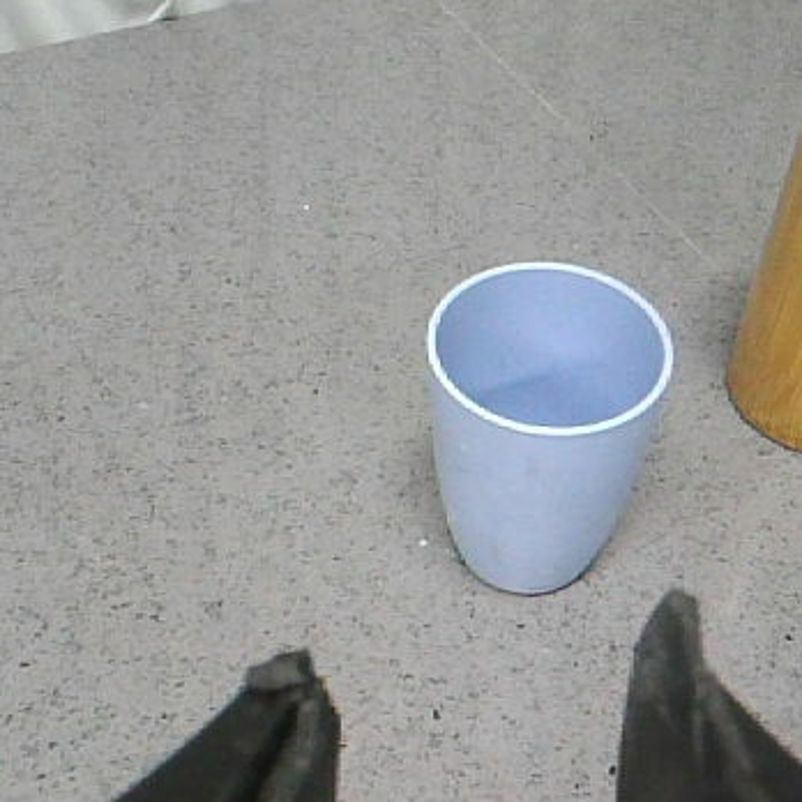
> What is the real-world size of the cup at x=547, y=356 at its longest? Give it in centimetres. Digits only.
11.7
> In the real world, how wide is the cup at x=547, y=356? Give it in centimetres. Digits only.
6.9
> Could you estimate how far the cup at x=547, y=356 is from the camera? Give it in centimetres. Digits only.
40.6
